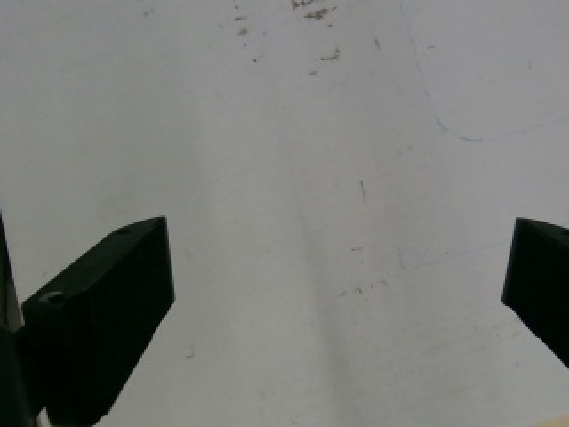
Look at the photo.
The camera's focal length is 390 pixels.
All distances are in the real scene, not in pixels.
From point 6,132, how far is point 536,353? I get 0.385 m.
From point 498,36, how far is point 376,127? I get 0.115 m.
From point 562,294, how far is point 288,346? I get 0.195 m.
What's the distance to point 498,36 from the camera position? 0.271 m.
